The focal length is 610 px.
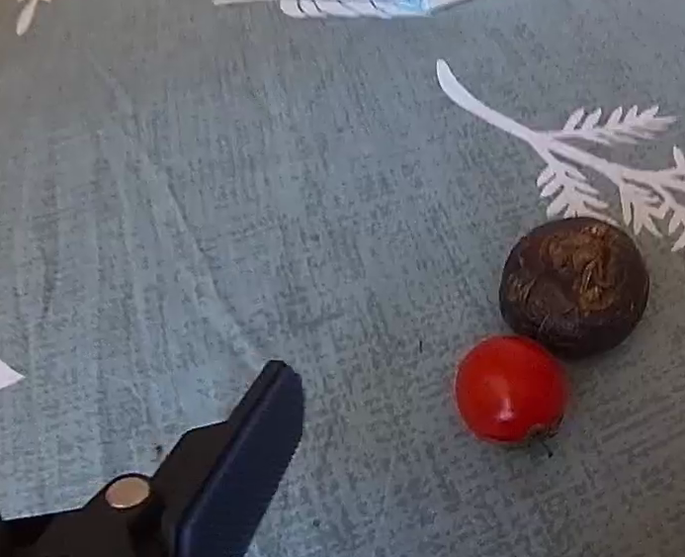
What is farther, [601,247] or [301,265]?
[301,265]

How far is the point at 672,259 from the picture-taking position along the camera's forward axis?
168 mm

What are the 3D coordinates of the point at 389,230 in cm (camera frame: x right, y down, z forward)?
(1.5, -1.5, 19.1)

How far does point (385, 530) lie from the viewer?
0.457 feet

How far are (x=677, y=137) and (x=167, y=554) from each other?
211 millimetres

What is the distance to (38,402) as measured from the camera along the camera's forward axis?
0.17 metres

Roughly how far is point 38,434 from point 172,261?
0.236ft

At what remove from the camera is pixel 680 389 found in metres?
0.14

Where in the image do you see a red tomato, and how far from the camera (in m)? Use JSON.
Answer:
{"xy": [511, 389], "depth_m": 0.135}

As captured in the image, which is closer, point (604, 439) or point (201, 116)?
point (604, 439)

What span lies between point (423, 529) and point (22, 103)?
0.25 m

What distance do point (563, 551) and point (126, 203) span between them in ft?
0.59

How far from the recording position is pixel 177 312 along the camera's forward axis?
0.604 feet

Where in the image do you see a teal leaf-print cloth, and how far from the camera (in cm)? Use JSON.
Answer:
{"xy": [114, 194], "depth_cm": 21.6}

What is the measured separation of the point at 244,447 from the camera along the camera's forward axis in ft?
0.32

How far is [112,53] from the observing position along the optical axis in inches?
10.63

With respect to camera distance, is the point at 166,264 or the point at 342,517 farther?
the point at 166,264

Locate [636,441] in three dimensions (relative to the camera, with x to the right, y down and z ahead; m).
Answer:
(0.073, 0.044, 0.140)

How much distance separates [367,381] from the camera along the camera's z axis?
0.537 ft
